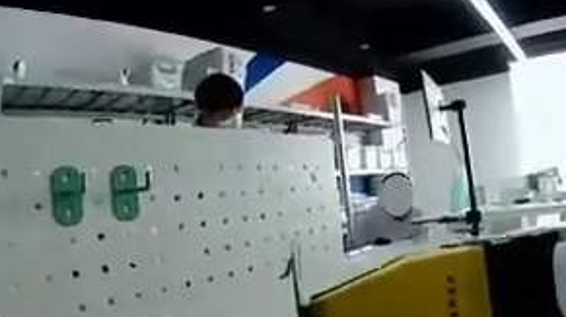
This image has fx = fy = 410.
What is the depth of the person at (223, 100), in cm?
181.7
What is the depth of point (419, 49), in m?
5.108
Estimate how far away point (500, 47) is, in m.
5.141
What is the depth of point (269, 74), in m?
4.401
